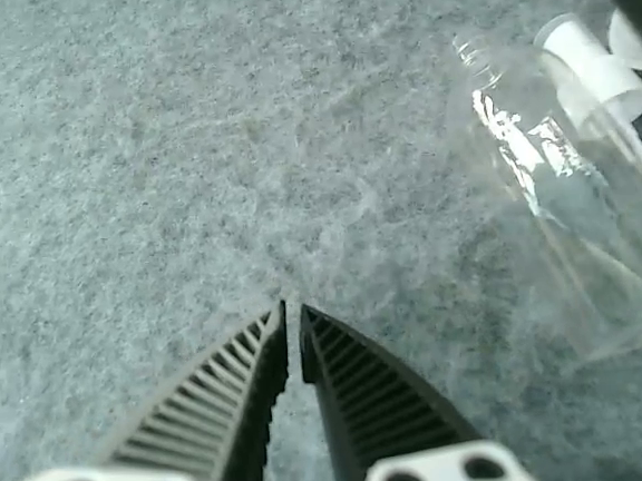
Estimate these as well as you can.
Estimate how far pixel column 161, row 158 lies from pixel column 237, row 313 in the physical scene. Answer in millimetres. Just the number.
79

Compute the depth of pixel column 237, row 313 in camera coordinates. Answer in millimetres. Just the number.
176

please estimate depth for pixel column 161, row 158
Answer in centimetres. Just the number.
21.1

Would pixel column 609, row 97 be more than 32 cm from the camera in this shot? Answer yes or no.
no

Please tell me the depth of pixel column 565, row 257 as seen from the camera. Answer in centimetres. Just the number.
15.2

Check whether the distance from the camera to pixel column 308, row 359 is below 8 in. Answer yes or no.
yes

